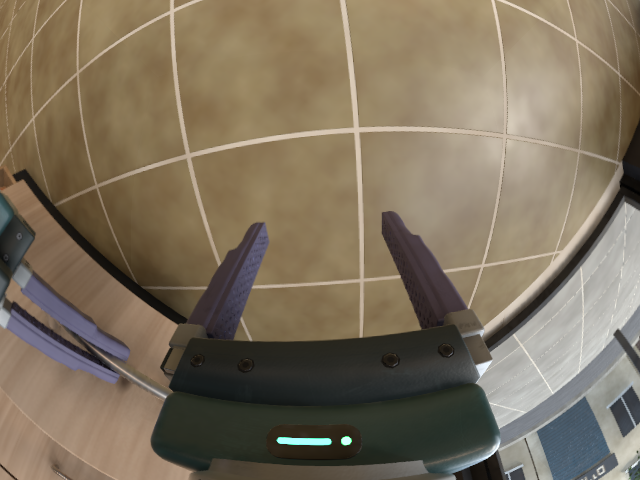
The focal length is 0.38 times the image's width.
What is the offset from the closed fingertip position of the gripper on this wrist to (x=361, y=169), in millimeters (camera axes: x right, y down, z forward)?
(74, -121, 261)

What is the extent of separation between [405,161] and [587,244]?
0.789 metres

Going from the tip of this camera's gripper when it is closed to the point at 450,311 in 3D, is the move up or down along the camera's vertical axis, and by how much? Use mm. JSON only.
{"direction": "down", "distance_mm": 34}

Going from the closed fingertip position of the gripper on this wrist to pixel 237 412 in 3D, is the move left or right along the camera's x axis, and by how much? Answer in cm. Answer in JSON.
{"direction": "left", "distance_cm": 2.1}

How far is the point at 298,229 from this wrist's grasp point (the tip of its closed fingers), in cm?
32.4

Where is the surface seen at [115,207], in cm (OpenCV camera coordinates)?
(-53.0, -8.4, 46.3)

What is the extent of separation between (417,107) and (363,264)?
34.5 centimetres

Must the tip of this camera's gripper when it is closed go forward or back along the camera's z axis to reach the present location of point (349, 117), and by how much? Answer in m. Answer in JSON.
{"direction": "forward", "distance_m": 0.214}

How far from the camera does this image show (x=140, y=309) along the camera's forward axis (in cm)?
19.8

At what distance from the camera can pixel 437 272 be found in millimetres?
96

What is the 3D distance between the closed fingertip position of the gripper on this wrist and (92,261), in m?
0.258

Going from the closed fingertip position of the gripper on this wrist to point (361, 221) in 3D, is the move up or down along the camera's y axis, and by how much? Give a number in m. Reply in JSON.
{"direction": "up", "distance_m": 0.028}

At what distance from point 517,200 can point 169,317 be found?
99.2 cm

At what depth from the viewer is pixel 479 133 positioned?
379 mm

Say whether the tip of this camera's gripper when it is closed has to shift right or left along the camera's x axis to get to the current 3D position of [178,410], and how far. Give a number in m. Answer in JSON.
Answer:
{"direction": "left", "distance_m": 0.037}

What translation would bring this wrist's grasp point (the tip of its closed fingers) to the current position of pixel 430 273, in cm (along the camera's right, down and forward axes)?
(4.5, 2.3, -7.2)

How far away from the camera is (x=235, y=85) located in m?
0.352

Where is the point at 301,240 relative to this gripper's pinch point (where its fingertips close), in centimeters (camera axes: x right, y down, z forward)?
(-4.1, 1.0, 33.3)

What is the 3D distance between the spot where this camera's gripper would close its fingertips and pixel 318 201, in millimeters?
299

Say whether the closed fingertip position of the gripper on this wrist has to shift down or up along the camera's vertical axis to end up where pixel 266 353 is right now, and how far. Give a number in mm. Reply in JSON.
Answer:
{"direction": "down", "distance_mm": 39}
